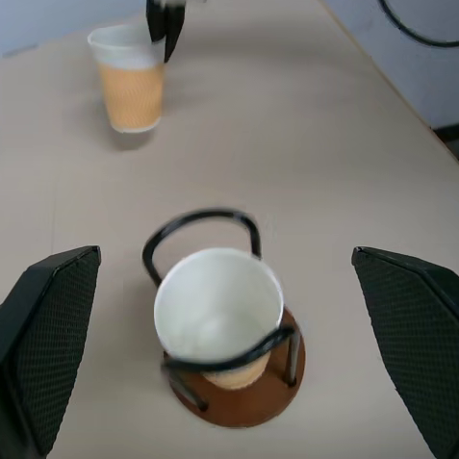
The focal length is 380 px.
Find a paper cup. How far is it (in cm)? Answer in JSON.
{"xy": [130, 62], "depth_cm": 36.7}
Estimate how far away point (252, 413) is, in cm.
25.4
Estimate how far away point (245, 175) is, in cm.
37.7
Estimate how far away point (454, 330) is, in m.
0.065
